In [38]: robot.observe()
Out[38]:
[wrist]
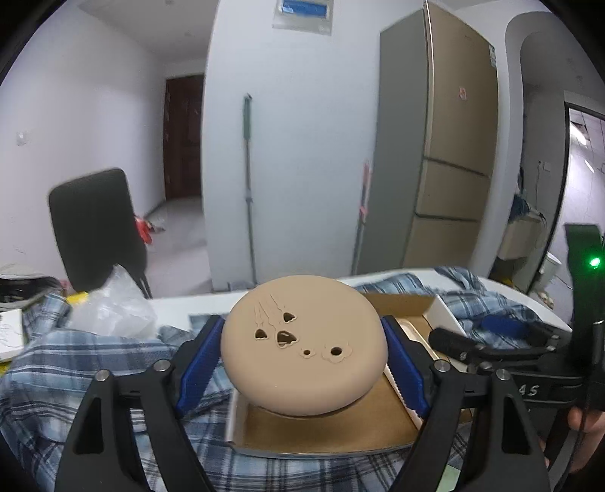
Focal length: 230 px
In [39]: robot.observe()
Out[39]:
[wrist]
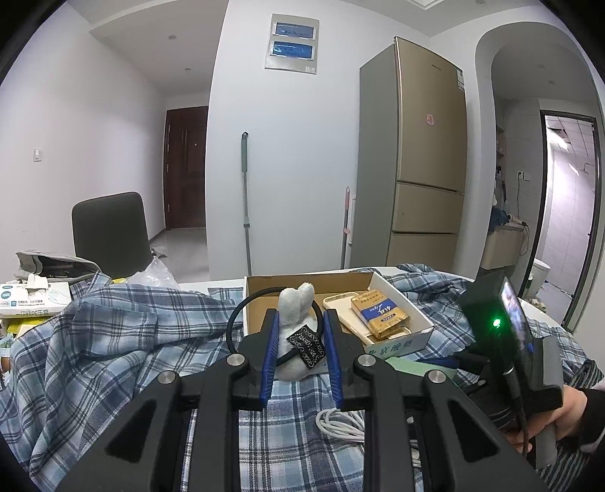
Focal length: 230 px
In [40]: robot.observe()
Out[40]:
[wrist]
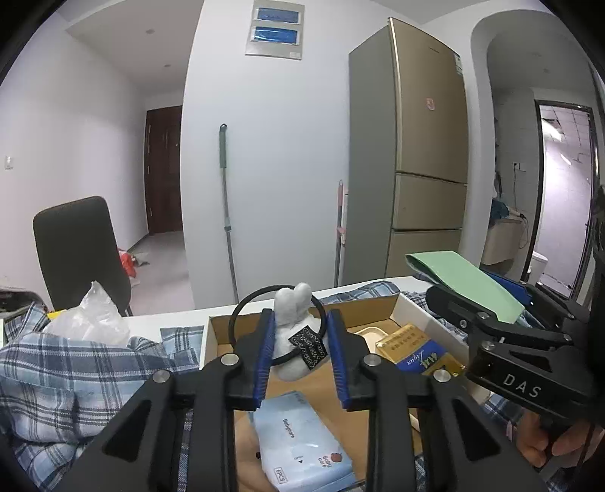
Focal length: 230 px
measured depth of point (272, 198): 123.8 cm
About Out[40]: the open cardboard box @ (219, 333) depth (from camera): 22.9 cm
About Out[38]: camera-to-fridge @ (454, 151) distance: 78.0 cm
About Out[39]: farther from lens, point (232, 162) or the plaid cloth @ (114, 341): Point (232, 162)
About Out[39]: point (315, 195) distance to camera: 142.3 cm
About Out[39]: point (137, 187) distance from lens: 242.5 cm
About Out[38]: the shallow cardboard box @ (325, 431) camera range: 15.4 cm
